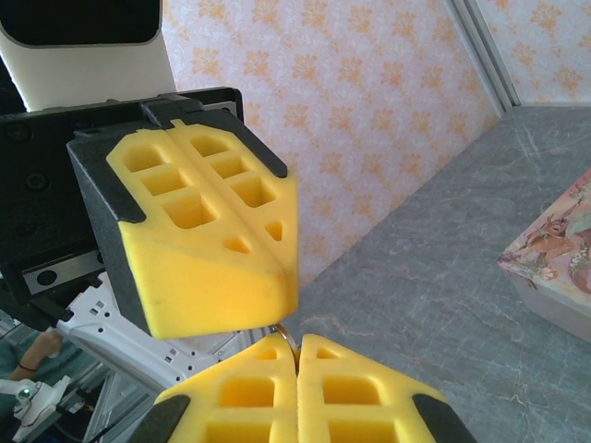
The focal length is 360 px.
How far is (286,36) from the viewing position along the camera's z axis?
68.0cm

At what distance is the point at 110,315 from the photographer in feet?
1.39

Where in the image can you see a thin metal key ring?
(288, 335)

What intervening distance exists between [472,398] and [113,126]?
0.44 metres

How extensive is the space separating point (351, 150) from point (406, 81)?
18.5cm

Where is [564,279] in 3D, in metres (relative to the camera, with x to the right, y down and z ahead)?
(0.251, 0.057, 0.338)

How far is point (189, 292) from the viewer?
0.273 ft

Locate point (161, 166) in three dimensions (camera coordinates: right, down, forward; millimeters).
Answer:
(-36, -14, 95)

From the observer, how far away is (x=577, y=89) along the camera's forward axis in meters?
0.66

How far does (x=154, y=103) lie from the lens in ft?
0.39

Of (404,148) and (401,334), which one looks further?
(404,148)

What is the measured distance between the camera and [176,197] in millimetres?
88

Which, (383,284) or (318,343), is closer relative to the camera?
(318,343)

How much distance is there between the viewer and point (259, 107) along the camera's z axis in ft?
2.31

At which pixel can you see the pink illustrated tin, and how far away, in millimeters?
(556, 254), 362 millimeters

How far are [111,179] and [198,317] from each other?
1.57 inches

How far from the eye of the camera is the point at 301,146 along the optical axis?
74.7cm

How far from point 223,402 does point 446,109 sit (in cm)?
85.3

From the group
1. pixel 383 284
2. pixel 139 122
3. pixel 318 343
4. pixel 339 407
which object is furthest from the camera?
pixel 383 284
